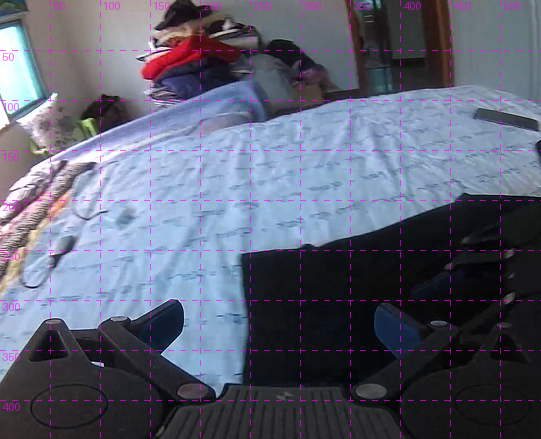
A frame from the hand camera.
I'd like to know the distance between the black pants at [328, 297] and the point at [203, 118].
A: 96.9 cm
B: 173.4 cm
A
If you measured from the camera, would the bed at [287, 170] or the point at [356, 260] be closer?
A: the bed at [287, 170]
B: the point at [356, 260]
B
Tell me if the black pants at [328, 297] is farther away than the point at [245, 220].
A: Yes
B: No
B
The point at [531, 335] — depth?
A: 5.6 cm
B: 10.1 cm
B
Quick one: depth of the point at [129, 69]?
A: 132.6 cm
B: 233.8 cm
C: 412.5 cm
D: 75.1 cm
B
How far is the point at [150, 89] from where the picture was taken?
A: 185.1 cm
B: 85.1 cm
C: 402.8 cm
A
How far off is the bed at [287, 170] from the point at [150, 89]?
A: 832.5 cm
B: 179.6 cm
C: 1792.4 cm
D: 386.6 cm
B
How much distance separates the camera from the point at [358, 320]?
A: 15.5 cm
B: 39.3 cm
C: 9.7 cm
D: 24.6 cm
D
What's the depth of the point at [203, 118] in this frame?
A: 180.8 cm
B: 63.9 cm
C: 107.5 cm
C
